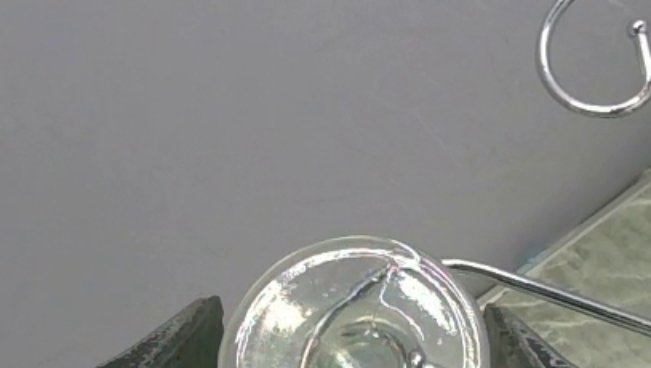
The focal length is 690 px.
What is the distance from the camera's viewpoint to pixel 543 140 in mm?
462

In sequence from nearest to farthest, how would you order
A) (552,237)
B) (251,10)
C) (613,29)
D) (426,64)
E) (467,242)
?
1. (251,10)
2. (426,64)
3. (613,29)
4. (467,242)
5. (552,237)

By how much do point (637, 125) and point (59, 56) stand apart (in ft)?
1.350

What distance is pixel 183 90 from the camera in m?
0.312

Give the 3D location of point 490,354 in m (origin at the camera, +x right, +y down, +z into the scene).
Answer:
(0.031, 0.032, 0.125)

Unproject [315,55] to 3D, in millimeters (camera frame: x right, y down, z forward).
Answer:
(-4, -60, 333)

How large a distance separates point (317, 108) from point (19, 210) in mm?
144

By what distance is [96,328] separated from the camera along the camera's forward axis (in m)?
0.376

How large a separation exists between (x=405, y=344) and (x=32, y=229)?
8.97 inches

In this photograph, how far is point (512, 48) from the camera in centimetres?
39.3

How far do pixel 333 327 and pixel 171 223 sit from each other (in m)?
0.222

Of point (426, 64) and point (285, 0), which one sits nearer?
point (285, 0)

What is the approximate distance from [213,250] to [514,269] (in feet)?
0.831

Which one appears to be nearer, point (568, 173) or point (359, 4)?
point (359, 4)

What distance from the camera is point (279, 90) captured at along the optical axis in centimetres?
33.6

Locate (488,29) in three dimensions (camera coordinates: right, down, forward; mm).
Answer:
(89, -83, 375)

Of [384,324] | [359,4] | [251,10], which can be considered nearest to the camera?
[384,324]

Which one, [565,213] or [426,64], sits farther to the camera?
[565,213]

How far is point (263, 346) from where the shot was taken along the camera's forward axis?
148 mm

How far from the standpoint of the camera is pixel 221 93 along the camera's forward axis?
0.322 metres

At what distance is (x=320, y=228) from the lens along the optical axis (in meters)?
0.411

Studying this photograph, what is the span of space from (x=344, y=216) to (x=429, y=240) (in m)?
0.086

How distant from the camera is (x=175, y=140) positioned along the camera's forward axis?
325mm
